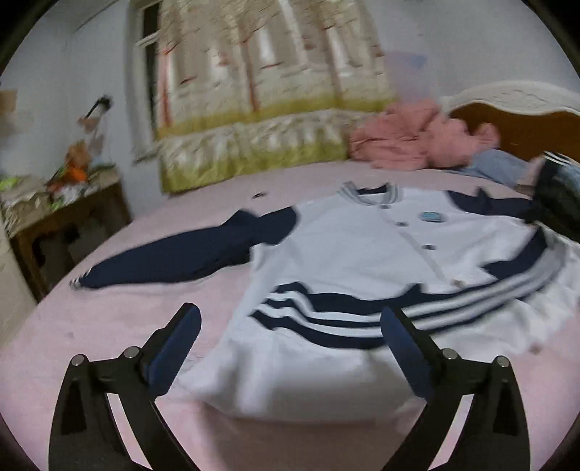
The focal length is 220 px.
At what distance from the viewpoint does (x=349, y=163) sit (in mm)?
1144

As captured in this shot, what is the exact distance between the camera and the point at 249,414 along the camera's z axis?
5.23 inches

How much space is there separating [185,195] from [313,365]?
119.3 cm

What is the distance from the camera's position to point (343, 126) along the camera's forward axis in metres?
1.186

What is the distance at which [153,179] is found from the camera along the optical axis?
4.203ft

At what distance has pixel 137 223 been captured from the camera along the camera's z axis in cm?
80.4

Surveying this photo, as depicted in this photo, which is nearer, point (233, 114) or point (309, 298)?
point (309, 298)

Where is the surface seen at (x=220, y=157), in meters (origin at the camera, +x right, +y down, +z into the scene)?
(-0.403, -0.496, 1.213)

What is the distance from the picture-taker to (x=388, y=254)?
32.2cm

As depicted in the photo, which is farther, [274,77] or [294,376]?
[274,77]

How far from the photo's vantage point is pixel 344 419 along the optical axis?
121mm

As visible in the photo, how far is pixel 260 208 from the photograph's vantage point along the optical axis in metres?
0.648

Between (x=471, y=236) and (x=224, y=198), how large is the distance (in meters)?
0.825

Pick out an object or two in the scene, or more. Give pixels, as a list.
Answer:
- pink bed [91, 326]

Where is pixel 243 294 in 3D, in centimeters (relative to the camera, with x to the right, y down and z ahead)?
(-6.2, 7.2, 29.4)

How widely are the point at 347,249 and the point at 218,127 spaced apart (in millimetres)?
1152

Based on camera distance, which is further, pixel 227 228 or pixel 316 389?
pixel 227 228

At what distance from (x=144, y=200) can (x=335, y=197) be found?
1.370 meters
